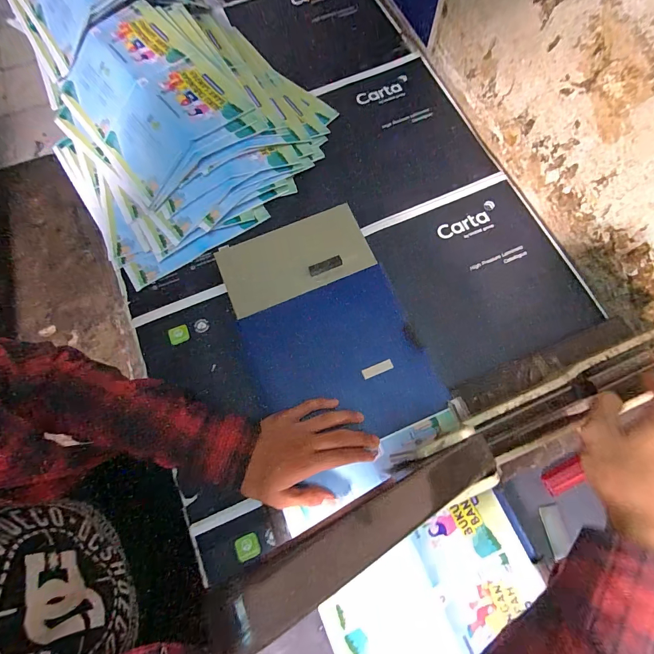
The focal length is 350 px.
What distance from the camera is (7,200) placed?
152.7 cm

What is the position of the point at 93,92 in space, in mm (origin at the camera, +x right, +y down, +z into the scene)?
(-379, -381, 585)

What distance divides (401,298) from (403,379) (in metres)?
0.111

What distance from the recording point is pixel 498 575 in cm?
35.6

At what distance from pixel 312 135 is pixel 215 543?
59.5cm

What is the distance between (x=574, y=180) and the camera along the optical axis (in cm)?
46.9

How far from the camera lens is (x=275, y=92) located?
593 millimetres

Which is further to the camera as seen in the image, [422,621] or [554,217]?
[554,217]

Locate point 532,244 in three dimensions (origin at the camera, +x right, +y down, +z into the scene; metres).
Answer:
(0.301, -0.120, 0.512)

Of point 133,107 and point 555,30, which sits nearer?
point 555,30

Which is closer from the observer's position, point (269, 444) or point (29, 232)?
point (269, 444)

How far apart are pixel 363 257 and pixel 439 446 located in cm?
28.1

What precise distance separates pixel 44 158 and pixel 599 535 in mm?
2255

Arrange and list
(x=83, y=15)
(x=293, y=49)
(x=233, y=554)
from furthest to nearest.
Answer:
(x=293, y=49)
(x=83, y=15)
(x=233, y=554)

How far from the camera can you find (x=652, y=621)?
0.176m

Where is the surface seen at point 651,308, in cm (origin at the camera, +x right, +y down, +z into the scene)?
(40.3, -2.3, 43.0)

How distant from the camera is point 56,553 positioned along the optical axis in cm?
29.2

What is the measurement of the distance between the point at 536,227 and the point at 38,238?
6.081 ft

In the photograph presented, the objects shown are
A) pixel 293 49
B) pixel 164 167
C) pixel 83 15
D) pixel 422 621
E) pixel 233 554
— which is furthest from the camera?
pixel 293 49

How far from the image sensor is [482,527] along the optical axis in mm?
371

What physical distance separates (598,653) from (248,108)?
64.9cm

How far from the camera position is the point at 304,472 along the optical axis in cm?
36.2

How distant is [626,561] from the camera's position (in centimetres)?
19.2
